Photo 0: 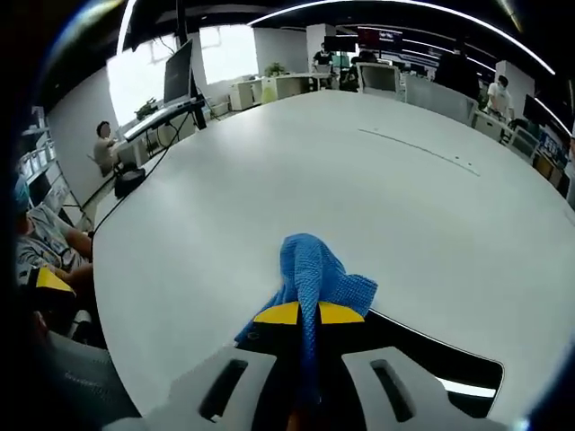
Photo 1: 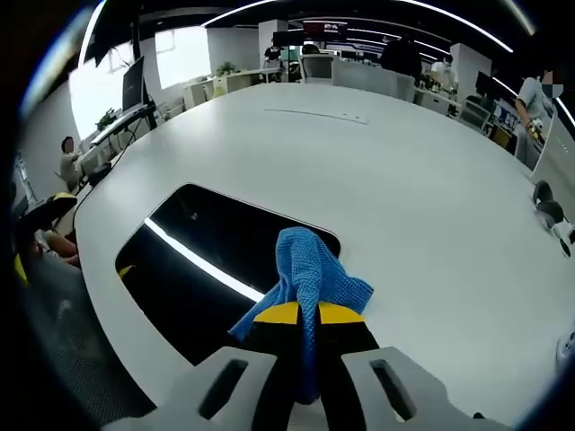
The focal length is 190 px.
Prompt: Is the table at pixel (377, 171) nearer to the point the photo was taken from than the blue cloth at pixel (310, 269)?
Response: No

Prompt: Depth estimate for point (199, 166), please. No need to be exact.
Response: About 268 mm

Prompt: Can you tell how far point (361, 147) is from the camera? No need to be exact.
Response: About 293 mm

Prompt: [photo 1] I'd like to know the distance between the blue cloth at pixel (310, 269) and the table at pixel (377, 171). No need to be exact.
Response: About 194 mm

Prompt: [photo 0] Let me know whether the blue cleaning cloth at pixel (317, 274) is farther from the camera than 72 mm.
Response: Yes

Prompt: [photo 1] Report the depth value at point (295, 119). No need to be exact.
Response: About 394 mm

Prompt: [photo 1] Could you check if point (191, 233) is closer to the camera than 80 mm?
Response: No

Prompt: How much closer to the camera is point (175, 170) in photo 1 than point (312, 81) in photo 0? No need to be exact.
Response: 2965 mm

